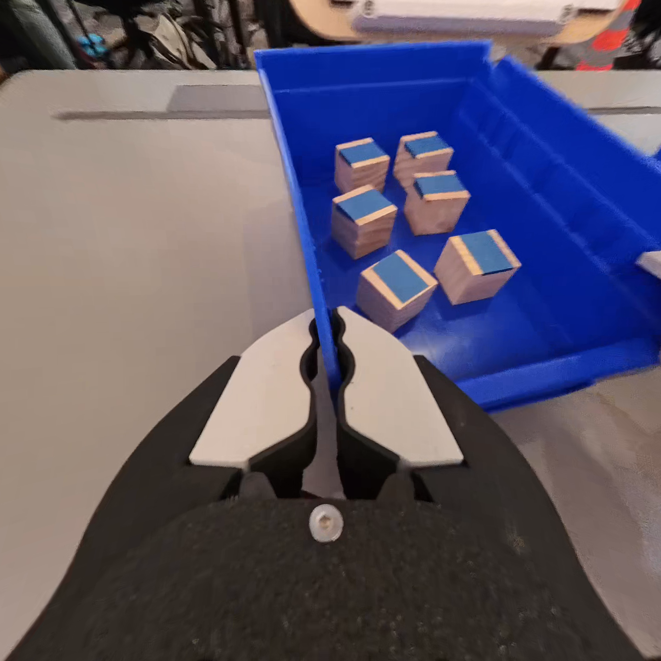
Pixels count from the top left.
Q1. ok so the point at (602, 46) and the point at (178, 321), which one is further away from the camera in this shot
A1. point at (602, 46)

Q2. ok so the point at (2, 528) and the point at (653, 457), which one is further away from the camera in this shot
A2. point at (653, 457)

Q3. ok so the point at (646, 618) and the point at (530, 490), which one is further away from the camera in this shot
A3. point at (646, 618)

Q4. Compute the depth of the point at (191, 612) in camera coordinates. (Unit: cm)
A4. 4.0

